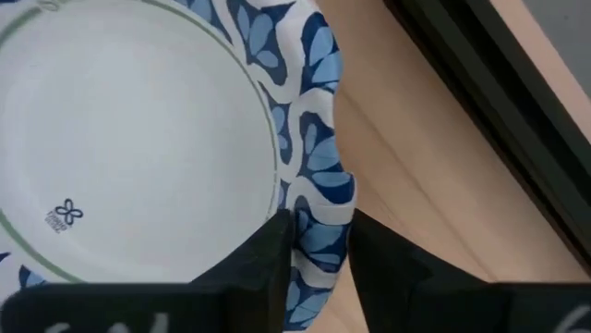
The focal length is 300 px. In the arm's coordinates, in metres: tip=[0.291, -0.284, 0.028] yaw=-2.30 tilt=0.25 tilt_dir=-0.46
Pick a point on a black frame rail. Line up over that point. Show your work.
Black frame rail: pixel (480, 103)
Spot straight below the gripper: (322, 219)
Error right in the image ≈ 0.063 m
Error up in the image ≈ 0.043 m
Image right, in the arm's axes = (cos(yaw), sin(yaw)) = (cos(-2.30), sin(-2.30)) = (-0.666, -0.746)
Image up, in the arm's axes = (-sin(yaw), cos(yaw)) = (0.746, -0.666)
Move = error right × image right + error up × image up = 0.063 × (-0.666, -0.746) + 0.043 × (0.746, -0.666) = (-0.010, -0.076) m
New position = tip + move = (0.291, -0.284) + (-0.010, -0.076) = (0.281, -0.360) m
Distance to move = √((-0.010)² + (-0.076)²) = 0.077 m
Lined up already (within 0.02 m)? 0.077 ≥ 0.02, so no
